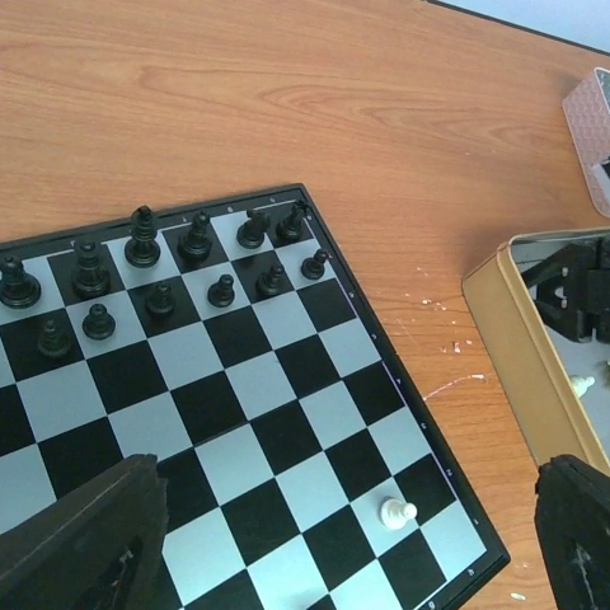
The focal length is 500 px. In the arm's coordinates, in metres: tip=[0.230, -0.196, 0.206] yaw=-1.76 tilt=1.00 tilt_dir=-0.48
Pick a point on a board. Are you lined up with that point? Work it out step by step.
Board: at (277, 407)
Going straight down, the gripper lands at: (207, 542)
Error right in the picture ≈ 0.030 m
Error up in the picture ≈ 0.070 m
Picture right, in the arm's axes = (cos(yaw), sin(yaw)) = (cos(-1.76), sin(-1.76)) = (-0.188, -0.982)
Picture up, in the arm's axes = (-sin(yaw), cos(yaw)) = (0.982, -0.188)
Move = error right × picture right + error up × picture up = 0.030 × (-0.188, -0.982) + 0.070 × (0.982, -0.188) = (0.063, -0.043) m
New position = tip + move = (0.230, -0.196) + (0.063, -0.043) = (0.293, -0.239) m
Length of the move = √(0.063² + (-0.043)²) = 0.076 m
Lined up (within 0.02 m)? 0.076 ≥ 0.02, so no
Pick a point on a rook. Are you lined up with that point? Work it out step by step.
Rook: at (17, 289)
Going straight down, the gripper lands at: (207, 542)
Error right in the picture ≈ -0.110 m
Error up in the picture ≈ 0.110 m
Picture right, in the arm's axes = (cos(yaw), sin(yaw)) = (cos(-1.76), sin(-1.76)) = (-0.188, -0.982)
Picture up, in the arm's axes = (-sin(yaw), cos(yaw)) = (0.982, -0.188)
Move = error right × picture right + error up × picture up = -0.110 × (-0.188, -0.982) + 0.110 × (0.982, -0.188) = (0.129, 0.087) m
New position = tip + move = (0.230, -0.196) + (0.129, 0.087) = (0.359, -0.109) m
Length of the move = √(0.129² + 0.087²) = 0.156 m
Lined up (within 0.02 m)? 0.156 ≥ 0.02, so no
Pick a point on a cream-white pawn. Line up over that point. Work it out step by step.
Cream-white pawn: at (395, 511)
Going straight down, the gripper lands at: (207, 542)
Error right in the picture ≈ 0.098 m
Error up in the picture ≈ 0.017 m
Picture right, in the arm's axes = (cos(yaw), sin(yaw)) = (cos(-1.76), sin(-1.76)) = (-0.188, -0.982)
Picture up, in the arm's axes = (-sin(yaw), cos(yaw)) = (0.982, -0.188)
Move = error right × picture right + error up × picture up = 0.098 × (-0.188, -0.982) + 0.017 × (0.982, -0.188) = (-0.002, -0.099) m
New position = tip + move = (0.230, -0.196) + (-0.002, -0.099) = (0.228, -0.295) m
Length of the move = √((-0.002)² + (-0.099)²) = 0.099 m
Lined up to begin with (within 0.02 m)? 0.099 ≥ 0.02, so no
